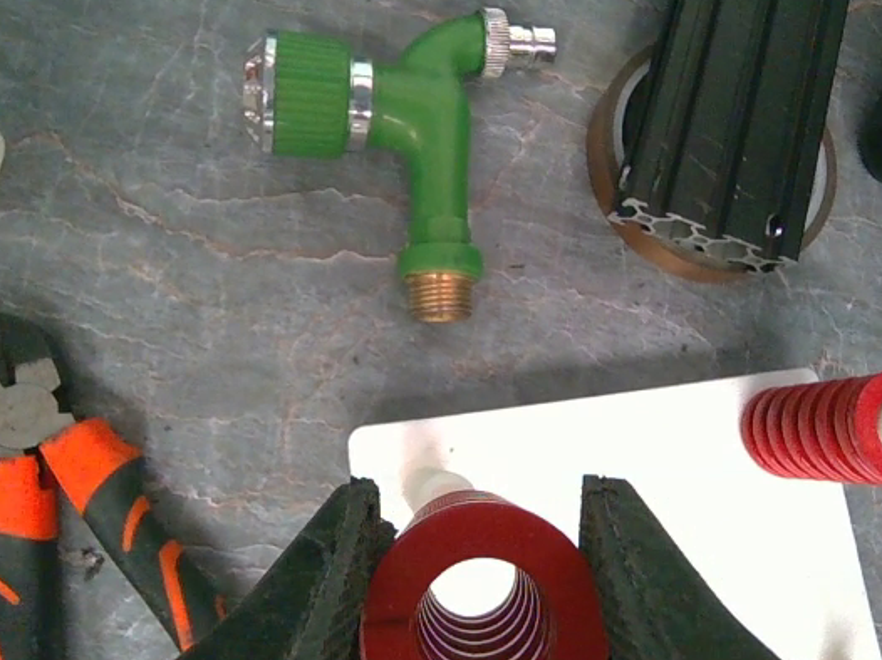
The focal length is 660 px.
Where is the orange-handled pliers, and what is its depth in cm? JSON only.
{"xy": [46, 479], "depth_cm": 18.0}
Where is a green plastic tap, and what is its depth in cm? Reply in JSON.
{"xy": [406, 94], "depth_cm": 20.8}
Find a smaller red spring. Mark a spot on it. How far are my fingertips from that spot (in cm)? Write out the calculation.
Where the fingertips would meet: at (496, 546), depth ≈ 9.5 cm
Smaller red spring: at (842, 433), depth ≈ 17.1 cm
Ahead = object depth − fingertip depth = 17.1 − 9.5 = 7.6 cm
Right of the fingertips ≈ 9.2 cm
Down from the fingertips ≈ -0.3 cm
Straight-line distance = √(ahead² + right² + down²) = √(7.6² + 9.2² + (-0.3)²) = 11.9 cm
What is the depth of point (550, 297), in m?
0.232
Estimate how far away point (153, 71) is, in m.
0.223
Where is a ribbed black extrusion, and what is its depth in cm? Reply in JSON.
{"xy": [750, 59], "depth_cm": 23.1}
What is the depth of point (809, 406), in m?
0.186
